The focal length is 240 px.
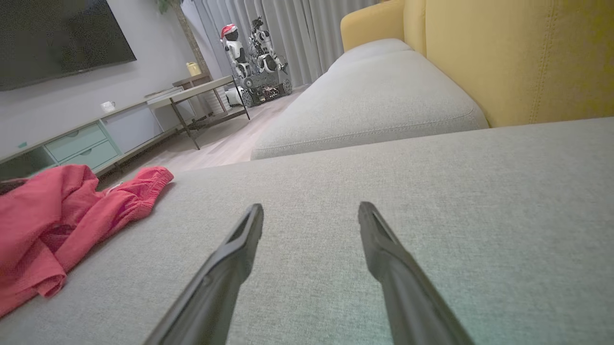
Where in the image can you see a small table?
(202, 94)

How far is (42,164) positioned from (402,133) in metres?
2.344

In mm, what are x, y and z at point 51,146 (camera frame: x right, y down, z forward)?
(-1775, -313, 1559)

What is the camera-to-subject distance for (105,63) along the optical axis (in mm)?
2131

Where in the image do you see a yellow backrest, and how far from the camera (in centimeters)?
(518, 57), 36.9 centimeters

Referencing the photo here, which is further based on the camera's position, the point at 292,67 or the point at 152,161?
the point at 292,67

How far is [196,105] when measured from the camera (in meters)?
3.152

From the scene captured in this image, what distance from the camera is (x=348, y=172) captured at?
281 millimetres

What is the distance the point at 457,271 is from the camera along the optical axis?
143 mm

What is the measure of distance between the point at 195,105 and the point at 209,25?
53.27 inches

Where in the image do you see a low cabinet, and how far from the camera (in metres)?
(81, 139), 1.729 metres

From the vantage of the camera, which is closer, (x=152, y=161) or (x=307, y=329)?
(x=307, y=329)

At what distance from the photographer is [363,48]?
6.306ft

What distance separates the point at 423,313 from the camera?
0.197ft

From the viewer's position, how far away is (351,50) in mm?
2154

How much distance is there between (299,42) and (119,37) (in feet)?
6.973

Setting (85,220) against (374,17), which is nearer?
(85,220)

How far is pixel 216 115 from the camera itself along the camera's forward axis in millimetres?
3209

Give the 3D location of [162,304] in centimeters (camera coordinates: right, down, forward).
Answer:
(-11.8, 9.1, 18.9)

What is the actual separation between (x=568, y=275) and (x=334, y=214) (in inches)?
6.10
